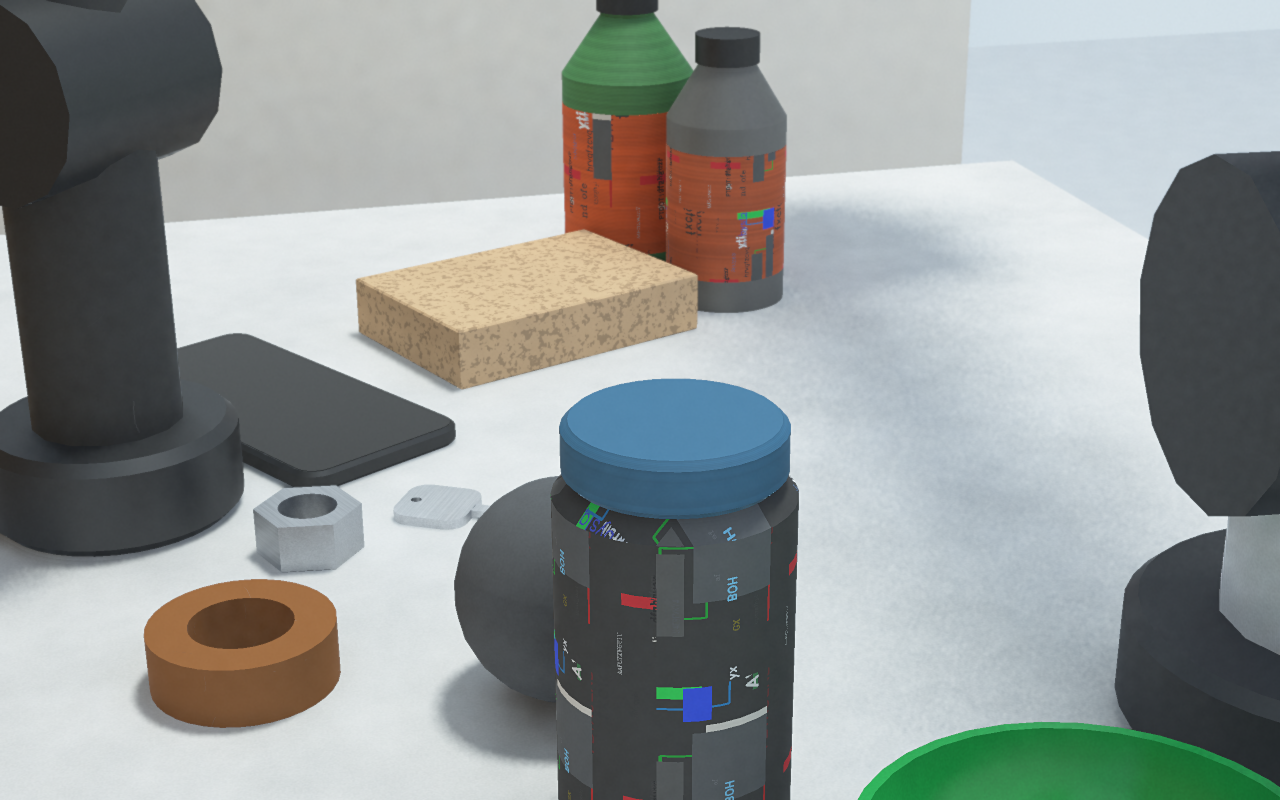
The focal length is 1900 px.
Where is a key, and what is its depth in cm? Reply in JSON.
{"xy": [439, 507], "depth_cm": 68.2}
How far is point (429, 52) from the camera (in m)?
1.132
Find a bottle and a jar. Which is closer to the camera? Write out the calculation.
Bottle: pixel (620, 125), depth ~ 89.8 cm
Jar: pixel (674, 594), depth ~ 44.9 cm
Compare the depths: 44.9 < 89.8
Closer to the camera: jar
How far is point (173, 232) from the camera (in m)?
1.012
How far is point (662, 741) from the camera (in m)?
0.465
